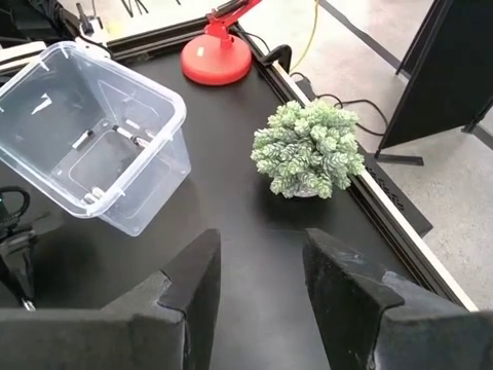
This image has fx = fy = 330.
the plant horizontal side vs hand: Right.
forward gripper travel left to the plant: 0.312 metres.
